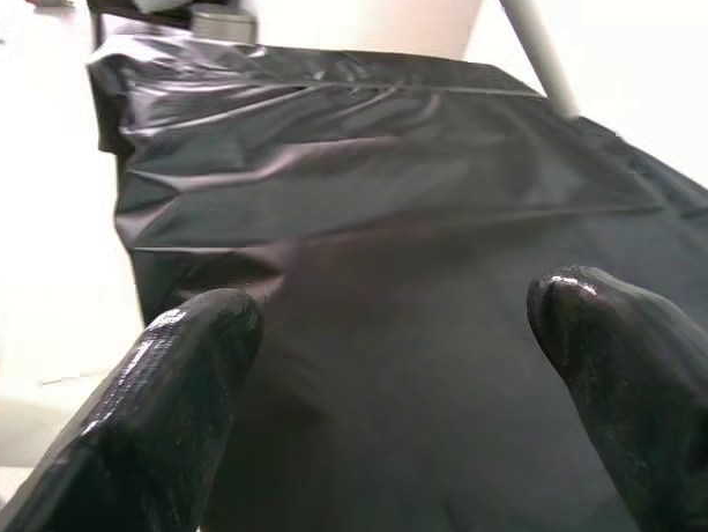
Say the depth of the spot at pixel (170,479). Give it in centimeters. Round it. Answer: Approximately 6 centimeters.
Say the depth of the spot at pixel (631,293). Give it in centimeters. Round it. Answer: The camera is 8 centimeters from the spot at pixel (631,293).
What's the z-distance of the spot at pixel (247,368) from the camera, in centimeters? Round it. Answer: Maybe 10 centimeters.
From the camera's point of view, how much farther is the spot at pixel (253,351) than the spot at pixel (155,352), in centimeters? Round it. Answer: Around 3 centimeters deeper.
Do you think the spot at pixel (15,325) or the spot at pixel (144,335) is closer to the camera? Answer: The spot at pixel (144,335) is closer to the camera.
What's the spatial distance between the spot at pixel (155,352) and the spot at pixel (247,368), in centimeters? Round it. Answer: 3 centimeters or so.
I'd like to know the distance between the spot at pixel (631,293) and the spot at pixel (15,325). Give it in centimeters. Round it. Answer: About 113 centimeters apart.
